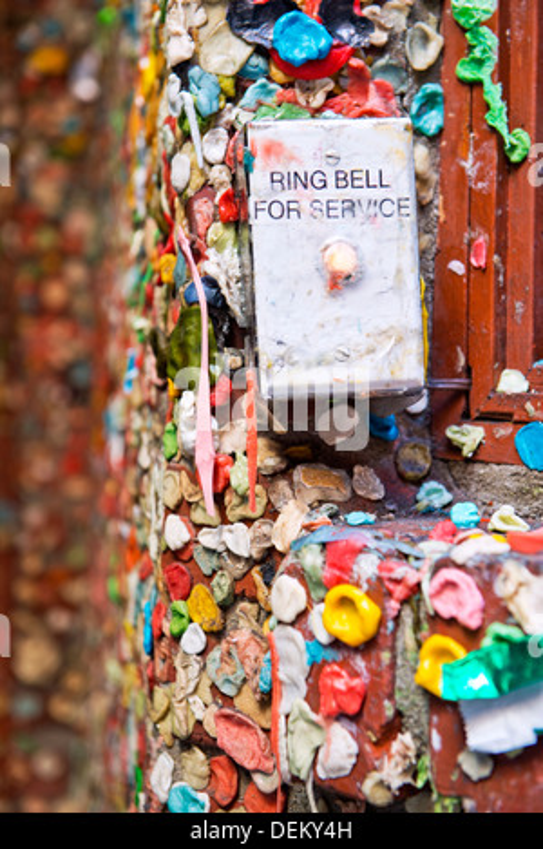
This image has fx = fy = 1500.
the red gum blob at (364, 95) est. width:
3.0 centimetres
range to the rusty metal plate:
62.4 centimetres
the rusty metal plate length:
11.1 centimetres
